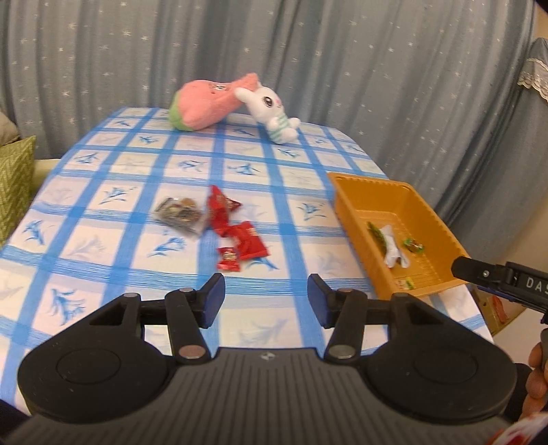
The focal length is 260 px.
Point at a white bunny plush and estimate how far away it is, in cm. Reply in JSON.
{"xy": [263, 102], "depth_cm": 57.7}
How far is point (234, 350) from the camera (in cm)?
6.1
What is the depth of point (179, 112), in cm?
56.6
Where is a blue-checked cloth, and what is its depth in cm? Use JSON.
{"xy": [88, 243], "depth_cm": 30.2}
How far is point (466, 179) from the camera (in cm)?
111.3
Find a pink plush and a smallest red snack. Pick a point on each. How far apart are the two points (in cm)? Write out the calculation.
Pink plush: at (200, 104), depth ≈ 56.0 cm
Smallest red snack: at (229, 260), depth ≈ 32.5 cm
Difference across the image ≈ 34.5 cm
Depth difference = 56.0 - 32.5 = 23.5 cm
Straight-line distance = √(difference across the image² + depth difference²) = √(34.5² + 23.5²) = 41.7 cm
